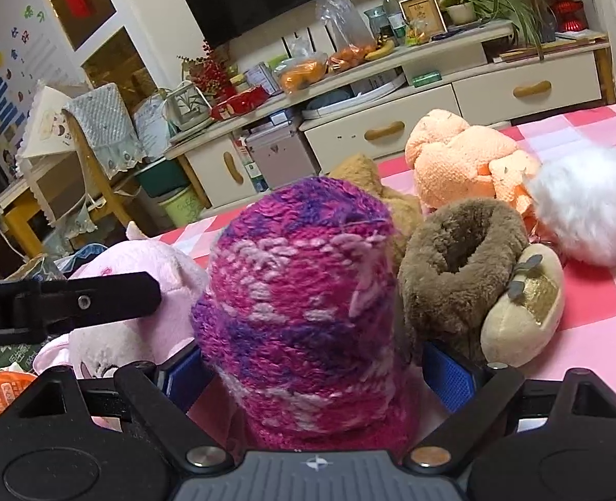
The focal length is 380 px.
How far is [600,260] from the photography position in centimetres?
16.9

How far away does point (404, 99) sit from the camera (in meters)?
1.094

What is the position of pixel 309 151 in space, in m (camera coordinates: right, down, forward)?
(0.004, -0.331, 1.282)

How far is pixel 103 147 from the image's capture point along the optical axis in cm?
132.6

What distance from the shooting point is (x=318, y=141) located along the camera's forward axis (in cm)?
124.4

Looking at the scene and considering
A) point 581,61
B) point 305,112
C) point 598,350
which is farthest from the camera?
point 305,112

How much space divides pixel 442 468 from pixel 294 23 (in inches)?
60.01

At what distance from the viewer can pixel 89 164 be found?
134.0cm

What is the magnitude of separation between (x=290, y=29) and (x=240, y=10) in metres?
0.213

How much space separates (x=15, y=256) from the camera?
135.3cm

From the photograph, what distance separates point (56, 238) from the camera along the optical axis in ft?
4.938

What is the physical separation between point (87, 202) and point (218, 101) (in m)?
0.713

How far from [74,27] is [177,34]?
2.167 feet

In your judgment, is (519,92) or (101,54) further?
(101,54)

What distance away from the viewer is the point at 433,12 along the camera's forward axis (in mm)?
1046

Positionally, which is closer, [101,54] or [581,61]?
[581,61]

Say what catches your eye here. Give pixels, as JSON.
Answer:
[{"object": "brown fuzzy slipper", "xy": [465, 277]}, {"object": "magenta knitted hat", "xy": [305, 308]}, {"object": "white pompom", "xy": [591, 207]}]

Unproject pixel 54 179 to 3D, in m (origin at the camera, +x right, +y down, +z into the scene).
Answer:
(-1.051, -0.293, 1.336)
